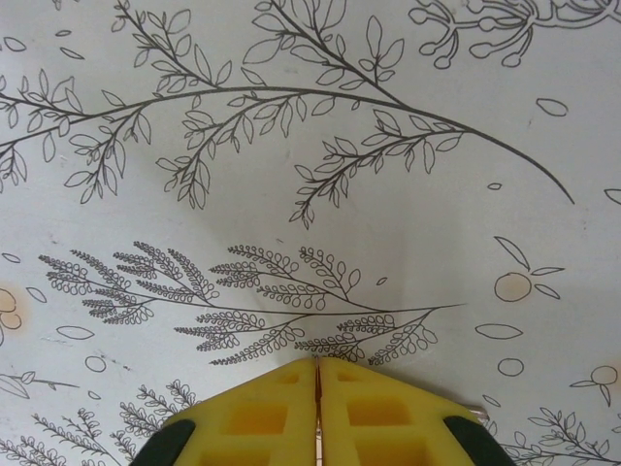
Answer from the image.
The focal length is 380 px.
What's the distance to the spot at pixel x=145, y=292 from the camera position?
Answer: 103 mm
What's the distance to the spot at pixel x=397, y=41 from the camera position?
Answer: 79 mm
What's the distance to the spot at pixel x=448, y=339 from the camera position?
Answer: 97 mm
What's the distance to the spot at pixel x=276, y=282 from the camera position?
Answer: 98 mm
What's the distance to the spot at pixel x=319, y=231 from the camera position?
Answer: 93 mm
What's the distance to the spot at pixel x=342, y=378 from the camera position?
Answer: 82 mm
